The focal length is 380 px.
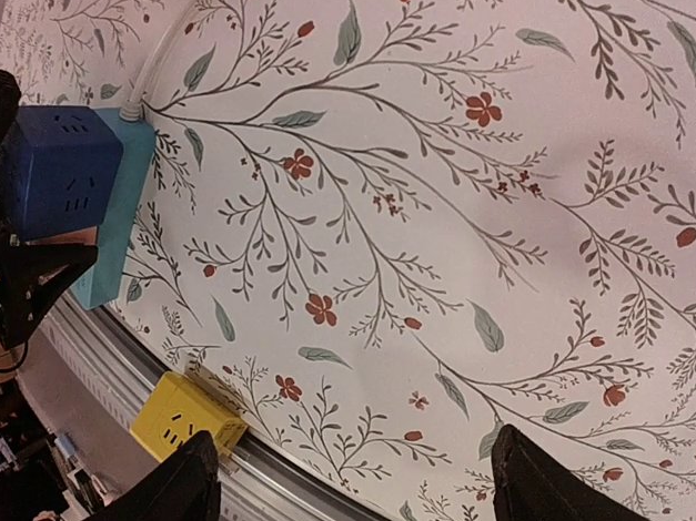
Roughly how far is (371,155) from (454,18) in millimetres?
70

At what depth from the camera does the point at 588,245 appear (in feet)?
0.434

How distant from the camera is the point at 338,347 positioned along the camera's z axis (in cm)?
19.6

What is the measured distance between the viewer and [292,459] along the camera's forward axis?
263mm

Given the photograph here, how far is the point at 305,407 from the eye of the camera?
8.62 inches

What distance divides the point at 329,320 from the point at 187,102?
0.149 metres

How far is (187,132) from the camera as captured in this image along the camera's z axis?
0.201 metres

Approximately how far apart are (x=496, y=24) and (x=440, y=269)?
10.7 centimetres

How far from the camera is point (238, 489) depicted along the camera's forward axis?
0.937ft

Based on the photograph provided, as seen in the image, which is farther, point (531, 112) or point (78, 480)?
point (78, 480)

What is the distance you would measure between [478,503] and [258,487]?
0.180 m

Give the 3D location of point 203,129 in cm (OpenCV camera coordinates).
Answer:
(-8.1, -7.4, 19.5)

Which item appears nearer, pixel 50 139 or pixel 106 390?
pixel 50 139

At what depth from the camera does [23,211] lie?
145 mm

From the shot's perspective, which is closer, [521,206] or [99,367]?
[521,206]

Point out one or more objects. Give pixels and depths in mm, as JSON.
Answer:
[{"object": "teal power strip", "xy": [111, 233], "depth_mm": 228}, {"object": "dark blue cube-shaped plug", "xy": [54, 171], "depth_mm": 149}]

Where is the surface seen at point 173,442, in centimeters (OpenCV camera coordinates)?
(-11.9, 12.4, 21.9)

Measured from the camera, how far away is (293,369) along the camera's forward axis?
0.702 ft
